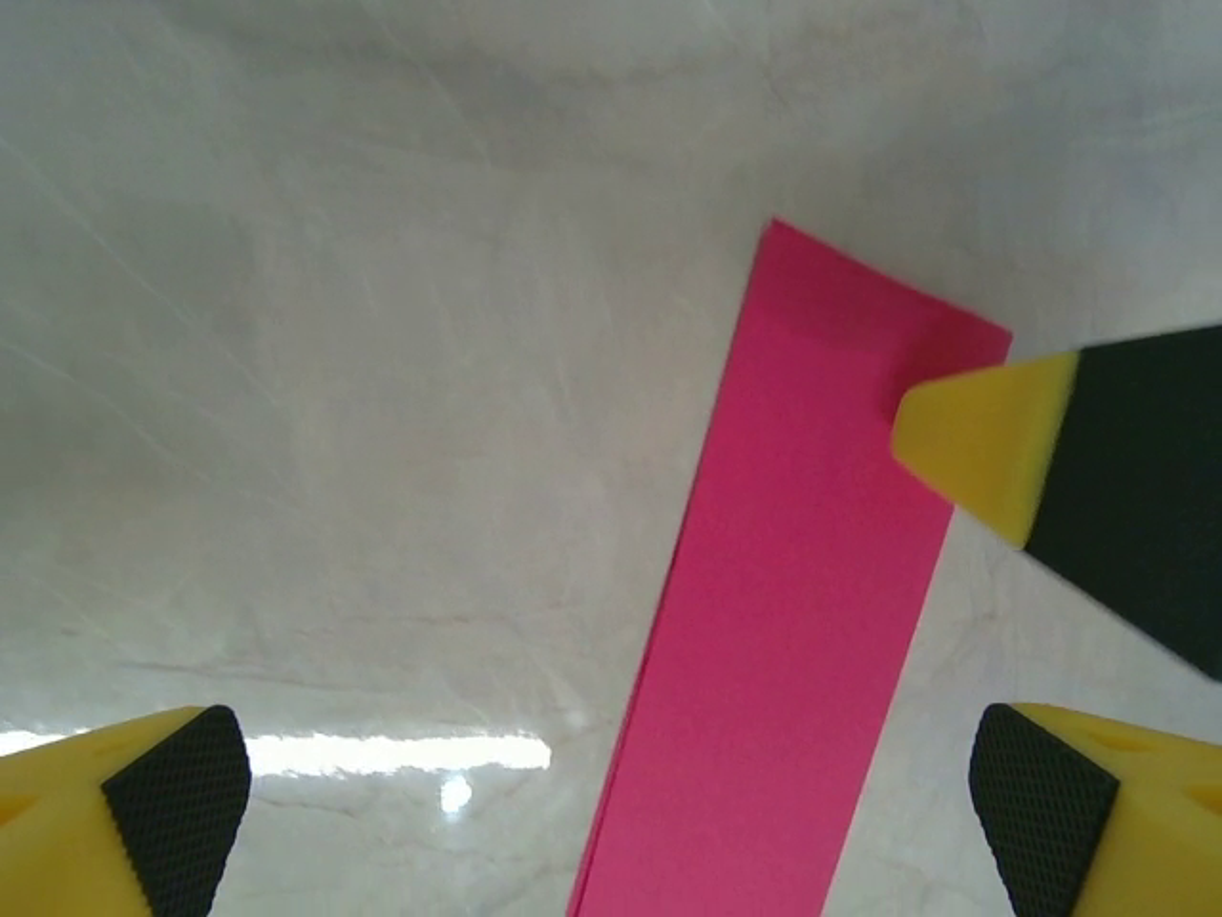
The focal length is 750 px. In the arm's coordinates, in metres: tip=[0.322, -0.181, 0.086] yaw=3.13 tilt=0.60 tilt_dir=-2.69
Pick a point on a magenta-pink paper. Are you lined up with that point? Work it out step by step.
Magenta-pink paper: pixel (808, 549)
Spot straight below the gripper: (425, 581)
Gap right in the image ≈ 0.105 m
Gap up in the image ≈ -0.011 m, after correcting for the viewing angle (in raw pixels, the point is above the landing spot)
Image right, in the arm's axes = (cos(yaw), sin(yaw)) = (cos(3.13), sin(3.13)) = (-1.000, 0.012)
Image up, in the arm's axes = (-sin(yaw), cos(yaw)) = (-0.012, -1.000)
Move = gap right * image right + gap up * image up = 0.105 * (-1.000, 0.012) + (-0.011) * (-0.012, -1.000) = (-0.105, 0.012) m
New position = tip + move = (0.322, -0.181) + (-0.105, 0.012) = (0.217, -0.169) m
Length of the move = sqrt((-0.105)^2 + 0.012^2) = 0.106 m
Lined up (within 0.02 m)? 0.106 >= 0.02, so no
